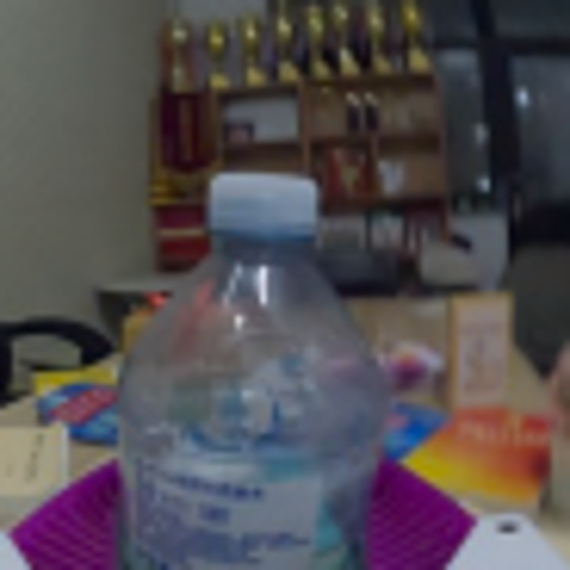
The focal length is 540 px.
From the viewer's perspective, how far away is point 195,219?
3429 millimetres

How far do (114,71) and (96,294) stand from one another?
132.1 centimetres

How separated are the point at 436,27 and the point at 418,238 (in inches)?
56.36

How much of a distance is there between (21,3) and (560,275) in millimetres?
3057

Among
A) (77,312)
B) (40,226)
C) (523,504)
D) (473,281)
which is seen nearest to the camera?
(523,504)

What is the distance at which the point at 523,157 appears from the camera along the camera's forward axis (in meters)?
3.235

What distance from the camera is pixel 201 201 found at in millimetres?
3383

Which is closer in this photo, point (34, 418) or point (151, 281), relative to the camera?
point (34, 418)

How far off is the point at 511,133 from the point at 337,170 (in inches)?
47.73

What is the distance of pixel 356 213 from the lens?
10.747 feet

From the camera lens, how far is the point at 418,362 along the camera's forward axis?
82.7cm

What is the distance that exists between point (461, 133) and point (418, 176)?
482mm

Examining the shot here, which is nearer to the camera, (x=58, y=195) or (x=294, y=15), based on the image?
(x=58, y=195)

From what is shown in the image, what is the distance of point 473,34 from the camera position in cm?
317.3

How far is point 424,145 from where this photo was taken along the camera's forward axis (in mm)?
3177

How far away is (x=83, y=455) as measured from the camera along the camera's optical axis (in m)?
0.577

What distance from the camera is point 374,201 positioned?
10.679ft

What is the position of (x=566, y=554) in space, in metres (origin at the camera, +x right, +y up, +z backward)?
(0.219, -0.211, -0.333)

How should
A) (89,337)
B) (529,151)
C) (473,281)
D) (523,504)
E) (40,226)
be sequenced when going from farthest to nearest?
(529,151), (473,281), (40,226), (89,337), (523,504)

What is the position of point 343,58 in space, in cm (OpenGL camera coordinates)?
(37.6, 136.7, -309.1)

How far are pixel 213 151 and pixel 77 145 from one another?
968mm

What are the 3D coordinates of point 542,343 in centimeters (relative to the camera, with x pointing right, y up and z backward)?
(128.6, -31.3, -248.2)

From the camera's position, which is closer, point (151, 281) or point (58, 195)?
point (58, 195)
